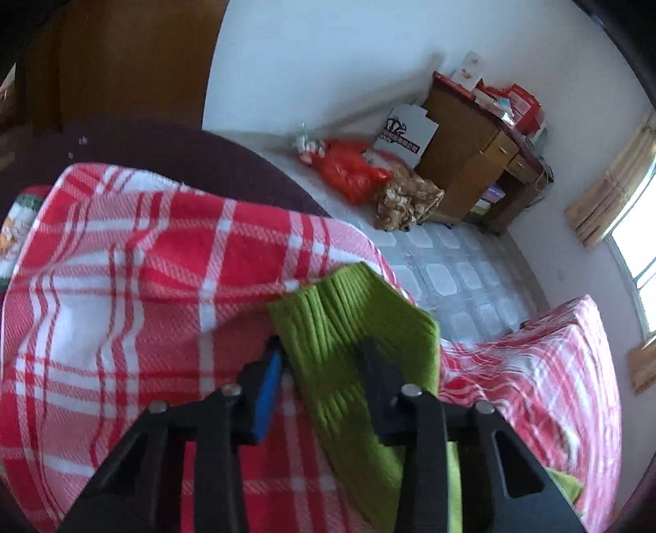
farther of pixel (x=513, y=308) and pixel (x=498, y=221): pixel (x=498, y=221)
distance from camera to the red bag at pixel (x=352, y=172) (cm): 110
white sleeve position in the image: not in the image
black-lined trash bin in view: N
